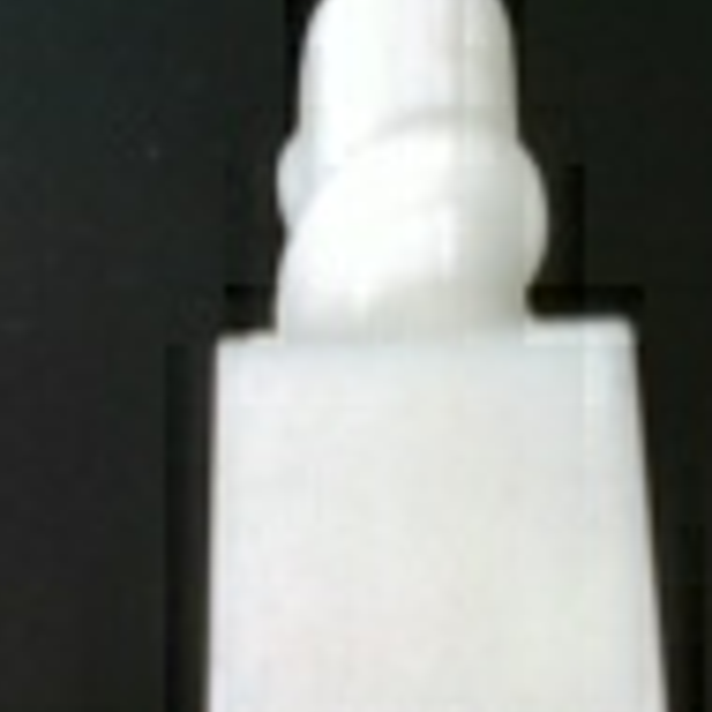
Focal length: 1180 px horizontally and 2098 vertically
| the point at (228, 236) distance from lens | 4.9 in |
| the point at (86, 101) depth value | 5.1 in |
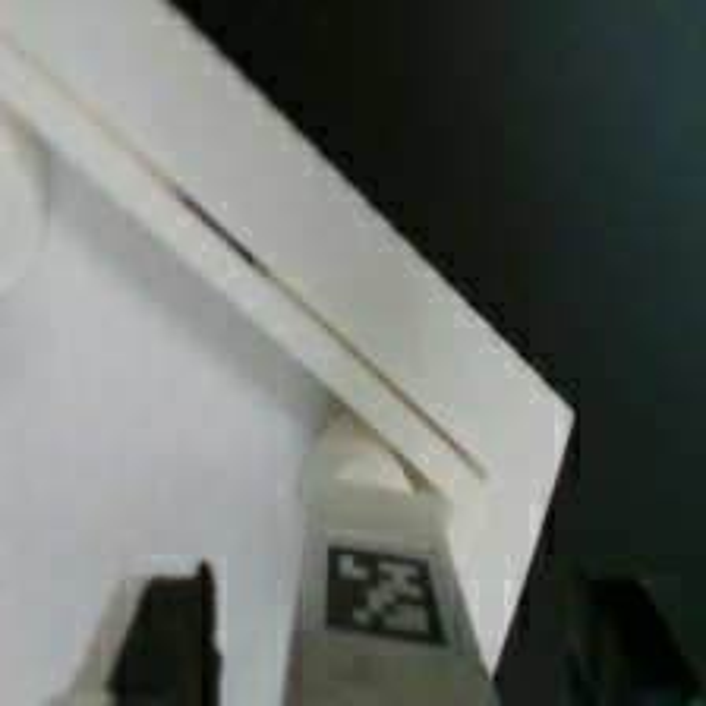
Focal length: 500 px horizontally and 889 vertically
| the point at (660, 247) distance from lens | 6.9 in |
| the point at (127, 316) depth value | 5.5 in |
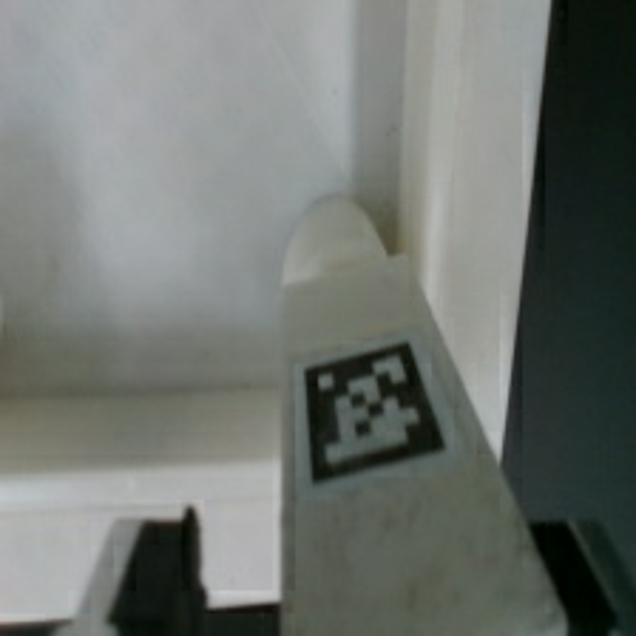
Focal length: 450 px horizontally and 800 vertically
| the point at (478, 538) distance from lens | 2.4 in |
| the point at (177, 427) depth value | 5.1 in |
